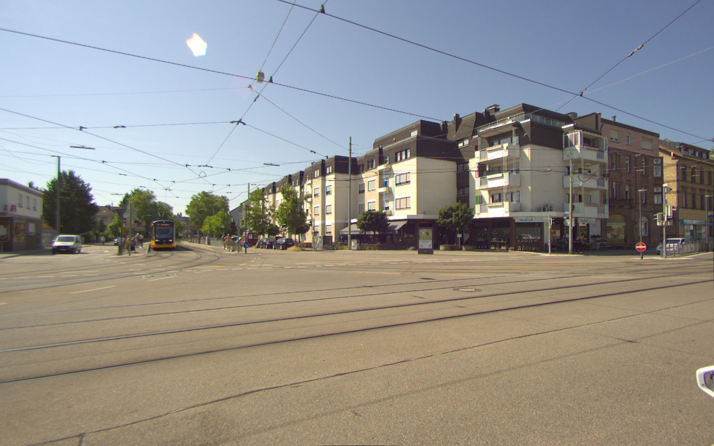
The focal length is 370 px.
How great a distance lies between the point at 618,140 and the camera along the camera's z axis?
1733 inches

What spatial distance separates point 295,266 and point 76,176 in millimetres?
86196

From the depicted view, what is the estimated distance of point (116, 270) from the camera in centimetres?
1543

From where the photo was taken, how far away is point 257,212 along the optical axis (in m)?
55.5

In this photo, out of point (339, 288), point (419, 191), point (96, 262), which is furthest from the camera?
point (419, 191)

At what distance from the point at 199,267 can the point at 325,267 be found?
5.70 m

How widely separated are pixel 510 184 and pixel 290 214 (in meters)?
24.7

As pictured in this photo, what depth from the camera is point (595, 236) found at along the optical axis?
131 ft

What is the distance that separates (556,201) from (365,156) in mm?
23801

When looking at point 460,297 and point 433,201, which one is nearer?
point 460,297

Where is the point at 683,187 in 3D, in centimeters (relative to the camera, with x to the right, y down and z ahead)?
(4698, -534, 5313)

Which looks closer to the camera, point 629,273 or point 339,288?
point 339,288

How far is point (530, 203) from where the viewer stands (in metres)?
35.6

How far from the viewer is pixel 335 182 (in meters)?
51.7

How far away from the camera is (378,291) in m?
9.56

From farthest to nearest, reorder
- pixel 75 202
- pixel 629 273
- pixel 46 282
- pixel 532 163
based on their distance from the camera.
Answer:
pixel 75 202 → pixel 532 163 → pixel 629 273 → pixel 46 282

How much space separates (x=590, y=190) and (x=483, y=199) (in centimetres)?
1224

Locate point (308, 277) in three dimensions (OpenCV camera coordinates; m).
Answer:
(-1.75, 1.70, 12.39)

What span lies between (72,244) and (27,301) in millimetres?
37378

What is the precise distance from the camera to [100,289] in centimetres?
984

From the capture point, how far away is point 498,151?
36409 millimetres

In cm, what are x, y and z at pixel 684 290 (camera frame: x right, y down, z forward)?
(861, 165, 972)

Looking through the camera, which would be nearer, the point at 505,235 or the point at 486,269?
the point at 486,269
